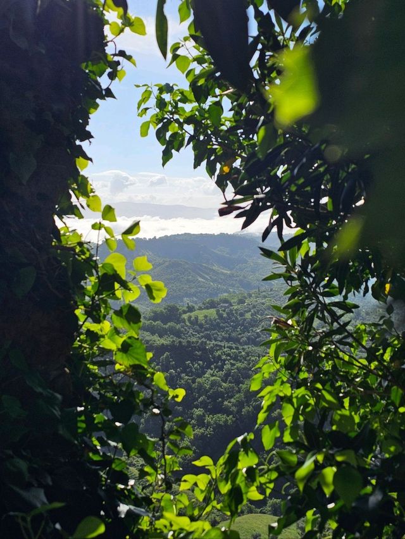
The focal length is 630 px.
Input: How far back from the lens is the green leaf located at <295, 86>?
Output: 55.7 cm.
Input: distance camera the spot at pixel <61, 142>
Output: 56.9 cm.
Input: Let me check the distance from the spot at pixel <399, 210> to the green leaf located at <295, 86>.
Output: 14.4 cm.
Input: How far does the camera sit from the spot at pixel <399, 210>?
Output: 55.9 cm.
Input: How far into the scene is the spot at pixel <211, 145>, counting from the camera?
Output: 57.6 cm.
Input: Determine the distance from the spot at pixel <61, 142> to the spot at pixel <211, 145>.
Output: 13.6 cm.
